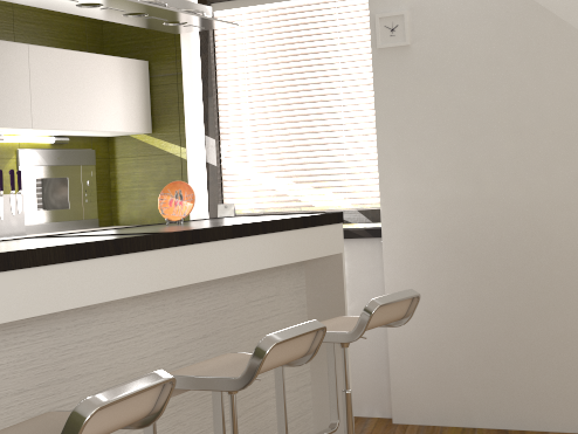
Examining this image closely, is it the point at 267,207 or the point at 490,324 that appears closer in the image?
the point at 490,324

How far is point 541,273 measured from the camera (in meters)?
5.09

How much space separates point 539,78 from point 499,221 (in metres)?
0.74

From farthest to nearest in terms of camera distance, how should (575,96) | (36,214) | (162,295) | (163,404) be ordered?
(36,214), (575,96), (162,295), (163,404)

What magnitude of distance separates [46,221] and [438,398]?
92.2 inches

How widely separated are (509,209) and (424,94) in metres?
0.74

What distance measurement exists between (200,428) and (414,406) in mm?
1598

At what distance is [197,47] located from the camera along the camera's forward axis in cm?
625

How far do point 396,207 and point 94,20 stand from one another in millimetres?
2251

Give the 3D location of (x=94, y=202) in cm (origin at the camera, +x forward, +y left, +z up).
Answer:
(620, 116, 9)

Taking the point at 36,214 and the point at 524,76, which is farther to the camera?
the point at 36,214

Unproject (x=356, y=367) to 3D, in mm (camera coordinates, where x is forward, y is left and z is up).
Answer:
(5692, -367, -817)

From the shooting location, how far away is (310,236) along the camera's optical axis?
184 inches

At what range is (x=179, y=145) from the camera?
6.13 metres

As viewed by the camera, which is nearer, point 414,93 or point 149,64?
point 414,93

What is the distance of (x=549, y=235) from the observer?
506cm

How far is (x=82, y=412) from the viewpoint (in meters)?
2.19

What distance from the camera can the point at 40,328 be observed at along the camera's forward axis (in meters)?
3.36

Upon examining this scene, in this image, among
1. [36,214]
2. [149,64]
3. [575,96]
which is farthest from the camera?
[149,64]

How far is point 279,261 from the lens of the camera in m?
4.39

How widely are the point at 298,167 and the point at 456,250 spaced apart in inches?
46.2

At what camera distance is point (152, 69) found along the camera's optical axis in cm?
619

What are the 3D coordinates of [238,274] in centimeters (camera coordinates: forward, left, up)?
(408, 20, -22)
